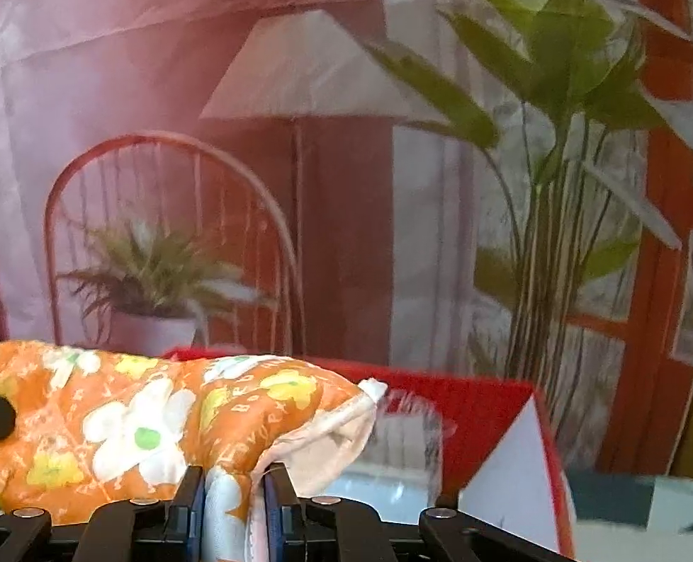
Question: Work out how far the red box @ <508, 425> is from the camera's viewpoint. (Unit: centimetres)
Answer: 39.5 centimetres

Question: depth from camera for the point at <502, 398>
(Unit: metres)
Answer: 0.392 metres

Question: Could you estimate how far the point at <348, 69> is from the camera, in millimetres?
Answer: 553 millimetres

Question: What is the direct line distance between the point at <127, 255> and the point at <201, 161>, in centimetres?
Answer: 18.3 centimetres

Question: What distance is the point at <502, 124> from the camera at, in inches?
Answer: 20.9 inches

